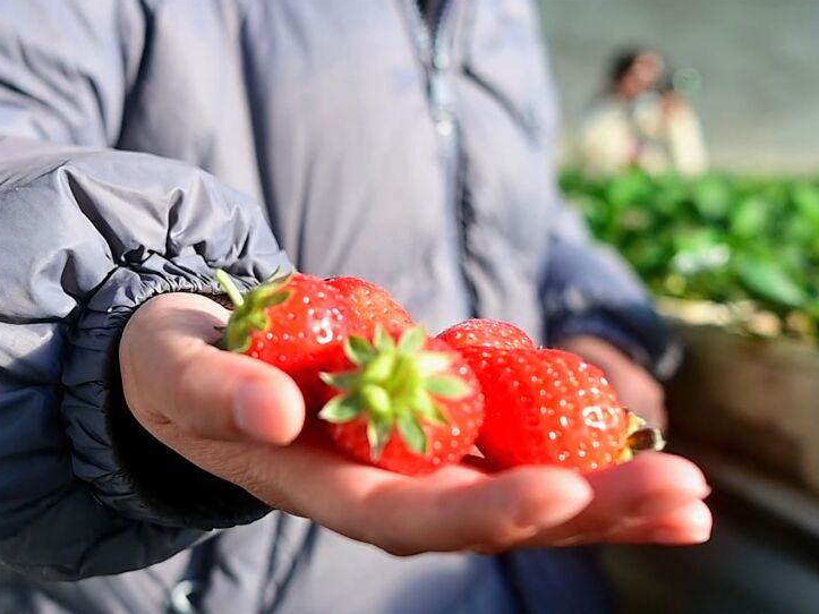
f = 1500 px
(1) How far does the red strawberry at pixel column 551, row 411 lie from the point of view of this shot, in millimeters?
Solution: Roughly 369 millimeters from the viewpoint.
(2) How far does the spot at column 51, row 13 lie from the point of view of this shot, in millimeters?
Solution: Roughly 483 millimeters from the viewpoint.
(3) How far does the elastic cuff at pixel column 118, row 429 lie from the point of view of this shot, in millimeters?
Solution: Roughly 385 millimeters from the viewpoint.
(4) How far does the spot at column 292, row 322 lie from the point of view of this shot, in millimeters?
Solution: Roughly 358 millimeters from the viewpoint.
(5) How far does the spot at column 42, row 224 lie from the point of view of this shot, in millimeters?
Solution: Roughly 386 millimeters from the viewpoint.
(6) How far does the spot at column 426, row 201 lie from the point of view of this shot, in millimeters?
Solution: Roughly 552 millimeters from the viewpoint.
